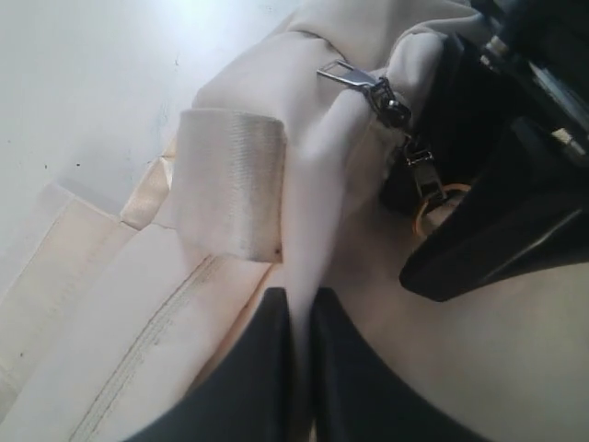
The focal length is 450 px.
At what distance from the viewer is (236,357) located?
0.083 meters

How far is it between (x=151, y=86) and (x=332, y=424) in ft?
1.328

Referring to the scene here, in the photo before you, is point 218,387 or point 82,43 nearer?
point 218,387

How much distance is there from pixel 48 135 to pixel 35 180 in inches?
1.80

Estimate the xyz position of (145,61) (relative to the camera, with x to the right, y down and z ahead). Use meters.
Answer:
(-0.141, -0.133, 0.435)

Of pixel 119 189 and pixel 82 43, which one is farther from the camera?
pixel 82 43

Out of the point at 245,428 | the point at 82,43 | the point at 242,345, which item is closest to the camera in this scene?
the point at 245,428

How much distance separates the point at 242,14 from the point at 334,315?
0.420 m

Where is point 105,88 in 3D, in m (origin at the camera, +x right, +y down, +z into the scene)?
(-0.174, -0.103, 0.423)

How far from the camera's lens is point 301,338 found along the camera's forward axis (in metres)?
0.099

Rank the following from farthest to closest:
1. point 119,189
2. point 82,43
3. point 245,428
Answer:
point 82,43, point 119,189, point 245,428

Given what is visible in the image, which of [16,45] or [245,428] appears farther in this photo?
[16,45]

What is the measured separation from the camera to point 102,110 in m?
0.411

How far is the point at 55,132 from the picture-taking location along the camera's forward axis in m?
0.404

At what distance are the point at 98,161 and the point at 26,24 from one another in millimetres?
205

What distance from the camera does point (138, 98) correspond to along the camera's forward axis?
415mm

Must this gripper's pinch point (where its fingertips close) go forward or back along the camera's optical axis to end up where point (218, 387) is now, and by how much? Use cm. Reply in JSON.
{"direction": "back", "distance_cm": 4.6}

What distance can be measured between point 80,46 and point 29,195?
0.543 feet

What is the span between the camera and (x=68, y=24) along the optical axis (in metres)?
0.467

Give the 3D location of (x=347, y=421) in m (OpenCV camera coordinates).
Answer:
(0.008, 0.031, 0.063)

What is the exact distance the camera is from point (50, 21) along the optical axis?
471 millimetres

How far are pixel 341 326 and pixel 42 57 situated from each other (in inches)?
18.35

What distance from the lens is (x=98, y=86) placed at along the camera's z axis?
42.5 centimetres

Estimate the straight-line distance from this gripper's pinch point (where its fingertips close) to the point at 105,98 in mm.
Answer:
367

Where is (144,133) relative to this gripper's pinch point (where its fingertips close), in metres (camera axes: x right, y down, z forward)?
(-0.131, -0.090, 0.276)

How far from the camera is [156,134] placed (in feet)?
1.295
